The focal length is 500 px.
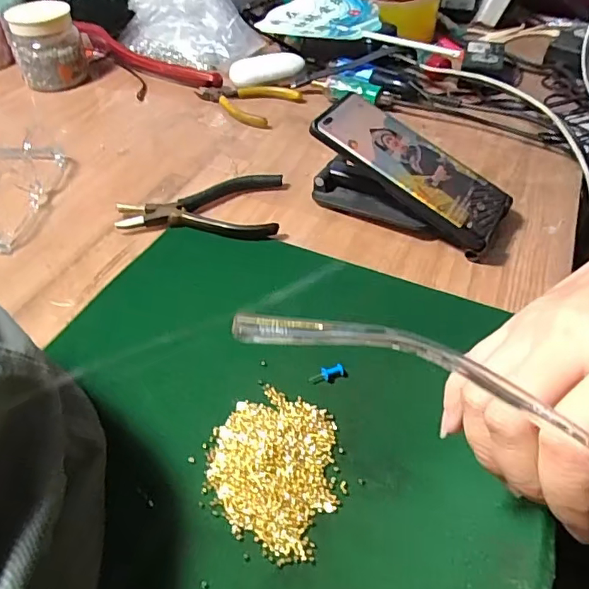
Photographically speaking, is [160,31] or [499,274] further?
[160,31]

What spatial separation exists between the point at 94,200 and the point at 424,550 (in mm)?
378

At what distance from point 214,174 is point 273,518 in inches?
12.58

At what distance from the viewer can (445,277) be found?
1.248 feet

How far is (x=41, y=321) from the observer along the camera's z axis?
0.350m

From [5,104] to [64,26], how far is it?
0.398ft

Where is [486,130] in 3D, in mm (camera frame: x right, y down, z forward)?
(198, -170, 525)

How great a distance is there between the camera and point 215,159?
49.1 cm

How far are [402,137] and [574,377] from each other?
11.24 inches

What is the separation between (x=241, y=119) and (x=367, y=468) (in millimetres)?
398

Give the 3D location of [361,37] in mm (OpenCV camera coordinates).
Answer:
(79, -303, 581)

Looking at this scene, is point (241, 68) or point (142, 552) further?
point (241, 68)

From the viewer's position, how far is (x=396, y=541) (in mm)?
259

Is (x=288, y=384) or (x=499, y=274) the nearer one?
(x=288, y=384)

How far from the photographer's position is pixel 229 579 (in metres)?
0.245

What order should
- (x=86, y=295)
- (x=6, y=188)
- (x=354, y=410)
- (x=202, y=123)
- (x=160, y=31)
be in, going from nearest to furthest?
(x=354, y=410)
(x=86, y=295)
(x=6, y=188)
(x=202, y=123)
(x=160, y=31)

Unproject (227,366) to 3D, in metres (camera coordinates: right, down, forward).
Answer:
(-0.043, 0.045, 0.324)

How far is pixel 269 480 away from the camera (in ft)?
0.887

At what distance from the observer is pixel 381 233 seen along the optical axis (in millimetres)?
419

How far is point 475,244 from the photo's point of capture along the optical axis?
38.3 cm

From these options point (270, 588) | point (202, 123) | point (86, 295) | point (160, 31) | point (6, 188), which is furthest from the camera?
point (160, 31)

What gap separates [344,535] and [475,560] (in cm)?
6.2

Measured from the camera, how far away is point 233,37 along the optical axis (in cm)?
60.4
